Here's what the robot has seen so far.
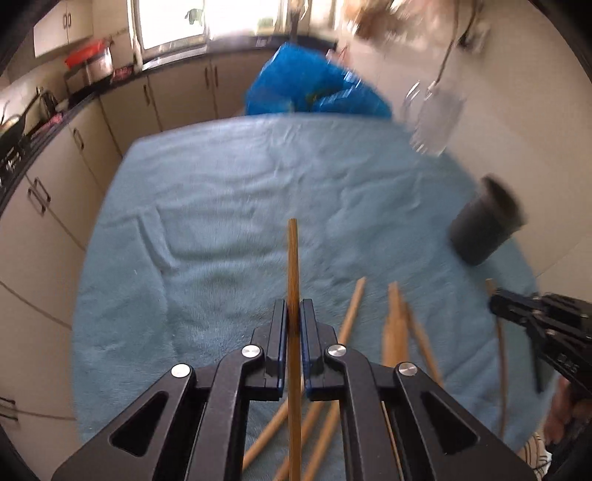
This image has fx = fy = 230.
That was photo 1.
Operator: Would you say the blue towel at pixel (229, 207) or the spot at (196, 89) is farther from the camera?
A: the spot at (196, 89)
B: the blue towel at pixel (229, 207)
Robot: A
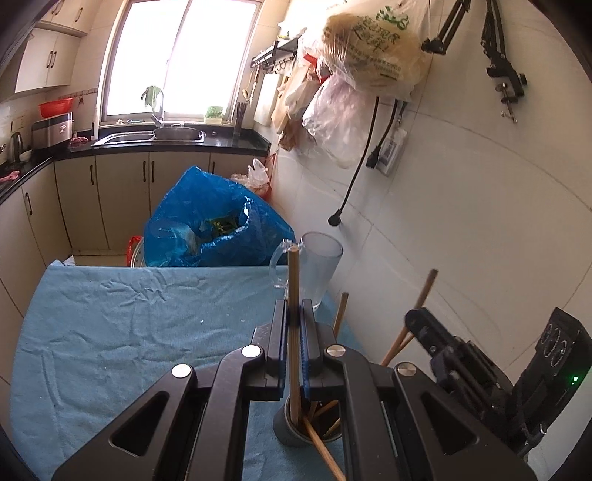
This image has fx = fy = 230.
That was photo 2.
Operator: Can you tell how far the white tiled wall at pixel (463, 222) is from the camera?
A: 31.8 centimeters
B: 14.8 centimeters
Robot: A
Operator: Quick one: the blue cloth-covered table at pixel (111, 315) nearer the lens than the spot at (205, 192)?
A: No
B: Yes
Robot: B
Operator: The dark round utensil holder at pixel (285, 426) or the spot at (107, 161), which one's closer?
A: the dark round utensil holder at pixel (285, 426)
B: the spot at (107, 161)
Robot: A
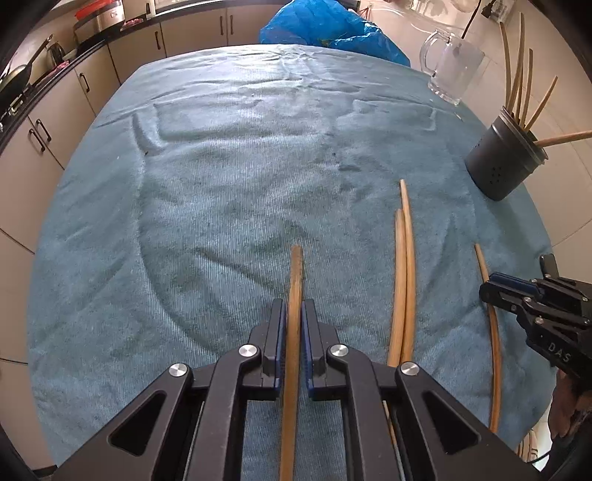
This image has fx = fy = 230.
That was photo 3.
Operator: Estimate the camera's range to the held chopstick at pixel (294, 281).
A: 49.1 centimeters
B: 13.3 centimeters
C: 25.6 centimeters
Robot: B
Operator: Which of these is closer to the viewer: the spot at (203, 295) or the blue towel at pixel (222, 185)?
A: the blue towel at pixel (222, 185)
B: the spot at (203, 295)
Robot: B
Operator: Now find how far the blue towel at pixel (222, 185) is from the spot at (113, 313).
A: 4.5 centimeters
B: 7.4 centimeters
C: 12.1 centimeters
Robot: C
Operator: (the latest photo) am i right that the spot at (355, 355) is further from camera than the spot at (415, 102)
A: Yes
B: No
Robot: B
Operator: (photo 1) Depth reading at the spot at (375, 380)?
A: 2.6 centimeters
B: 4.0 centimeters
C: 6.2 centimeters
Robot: C
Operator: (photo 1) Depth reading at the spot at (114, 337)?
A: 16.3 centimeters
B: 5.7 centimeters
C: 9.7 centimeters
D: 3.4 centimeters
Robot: A
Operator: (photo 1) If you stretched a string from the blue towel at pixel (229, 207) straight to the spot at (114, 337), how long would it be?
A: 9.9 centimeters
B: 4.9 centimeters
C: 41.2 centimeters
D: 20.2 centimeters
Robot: D
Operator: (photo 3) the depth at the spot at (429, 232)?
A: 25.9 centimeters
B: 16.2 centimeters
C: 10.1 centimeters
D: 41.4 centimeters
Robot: B
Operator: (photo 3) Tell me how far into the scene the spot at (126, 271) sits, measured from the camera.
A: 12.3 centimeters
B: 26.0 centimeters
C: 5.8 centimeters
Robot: A
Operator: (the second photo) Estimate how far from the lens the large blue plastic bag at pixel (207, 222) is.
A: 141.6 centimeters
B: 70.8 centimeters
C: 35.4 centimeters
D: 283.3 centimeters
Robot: B
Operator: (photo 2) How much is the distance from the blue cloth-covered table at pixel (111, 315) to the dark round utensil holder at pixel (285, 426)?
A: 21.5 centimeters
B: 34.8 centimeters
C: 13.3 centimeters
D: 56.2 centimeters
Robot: B
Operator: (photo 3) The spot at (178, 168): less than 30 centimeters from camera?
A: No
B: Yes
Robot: B
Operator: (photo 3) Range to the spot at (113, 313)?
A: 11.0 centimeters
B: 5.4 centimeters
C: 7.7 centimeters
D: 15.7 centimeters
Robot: A
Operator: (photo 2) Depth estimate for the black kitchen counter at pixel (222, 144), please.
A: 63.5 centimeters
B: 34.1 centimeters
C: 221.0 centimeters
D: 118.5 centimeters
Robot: D
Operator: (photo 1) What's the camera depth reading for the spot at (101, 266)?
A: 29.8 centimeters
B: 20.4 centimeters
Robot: B
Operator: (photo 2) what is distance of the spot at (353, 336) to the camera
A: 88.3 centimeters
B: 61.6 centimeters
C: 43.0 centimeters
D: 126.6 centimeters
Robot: C
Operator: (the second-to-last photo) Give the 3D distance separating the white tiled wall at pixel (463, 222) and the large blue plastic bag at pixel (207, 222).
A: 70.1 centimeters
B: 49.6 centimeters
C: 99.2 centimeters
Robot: A
